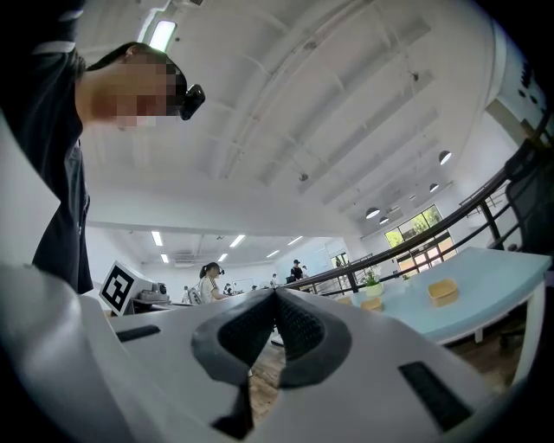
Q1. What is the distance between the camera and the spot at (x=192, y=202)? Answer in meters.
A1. 2.112 m

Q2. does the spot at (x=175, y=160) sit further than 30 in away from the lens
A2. yes

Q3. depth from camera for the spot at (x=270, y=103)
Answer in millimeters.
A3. 1571 mm

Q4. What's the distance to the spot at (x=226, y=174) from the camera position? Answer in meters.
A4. 2.626 m

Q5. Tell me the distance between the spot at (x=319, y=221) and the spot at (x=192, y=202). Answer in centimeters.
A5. 380.8 cm

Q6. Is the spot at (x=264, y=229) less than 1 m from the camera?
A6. no

